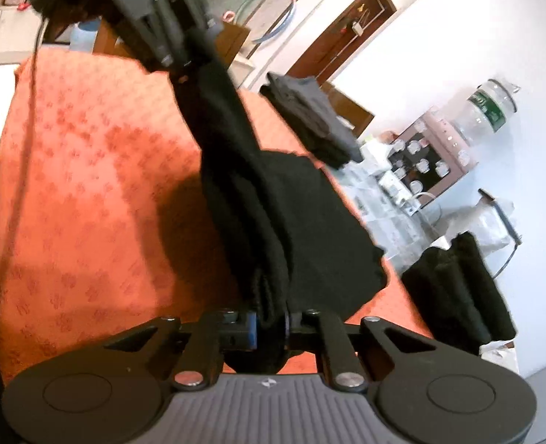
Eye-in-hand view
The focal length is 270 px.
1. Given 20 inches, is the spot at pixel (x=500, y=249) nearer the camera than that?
no
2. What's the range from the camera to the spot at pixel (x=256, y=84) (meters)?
Looks like 2.834 meters.
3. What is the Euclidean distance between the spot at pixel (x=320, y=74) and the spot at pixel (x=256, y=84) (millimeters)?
My estimate is 1195 millimeters.
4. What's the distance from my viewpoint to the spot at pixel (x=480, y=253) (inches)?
The depth is 17.3 inches.
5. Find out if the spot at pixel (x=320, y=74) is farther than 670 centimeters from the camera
no
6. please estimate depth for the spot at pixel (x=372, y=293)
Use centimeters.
The camera is 37.0 centimeters from the spot at pixel (x=372, y=293).
